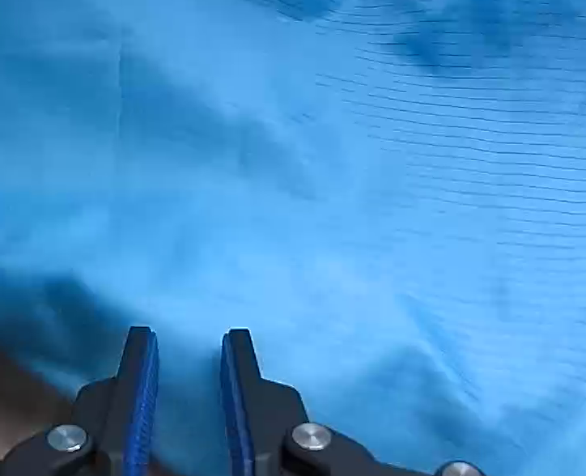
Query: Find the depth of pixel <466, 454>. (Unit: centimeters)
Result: Around 11.9 cm.
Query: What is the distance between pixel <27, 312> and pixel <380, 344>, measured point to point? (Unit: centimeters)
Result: The distance is about 9.5 cm.
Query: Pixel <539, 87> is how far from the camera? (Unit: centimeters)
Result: Somewhere near 18.3 cm.
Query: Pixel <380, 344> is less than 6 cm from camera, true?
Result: No
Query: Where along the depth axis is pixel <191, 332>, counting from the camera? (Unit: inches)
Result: The camera is 4.7 in from pixel <191, 332>.
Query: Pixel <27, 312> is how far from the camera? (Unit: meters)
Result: It's roughly 0.118 m from the lens.
